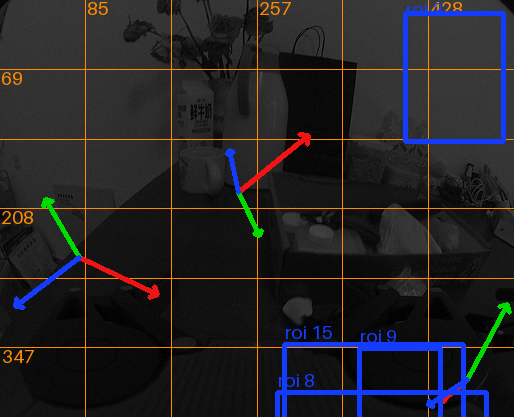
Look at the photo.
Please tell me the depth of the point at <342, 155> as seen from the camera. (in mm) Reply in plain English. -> Roughly 589 mm from the viewpoint.
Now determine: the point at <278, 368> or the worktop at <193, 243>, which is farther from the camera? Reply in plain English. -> The worktop at <193, 243> is the more distant one.
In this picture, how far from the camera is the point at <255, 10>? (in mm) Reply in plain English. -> I'd say 391 mm.
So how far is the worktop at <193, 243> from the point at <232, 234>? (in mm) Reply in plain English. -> Best guess: 60 mm.
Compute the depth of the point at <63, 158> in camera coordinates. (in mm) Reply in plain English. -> Approximately 796 mm.
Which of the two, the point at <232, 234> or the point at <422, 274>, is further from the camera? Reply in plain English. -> The farther one is the point at <232, 234>.
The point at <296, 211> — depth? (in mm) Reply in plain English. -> Somewhere near 424 mm.
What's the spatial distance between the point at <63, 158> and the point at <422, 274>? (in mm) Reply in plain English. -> Approximately 1241 mm.
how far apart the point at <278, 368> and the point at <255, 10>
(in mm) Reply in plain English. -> It comes to 598 mm.
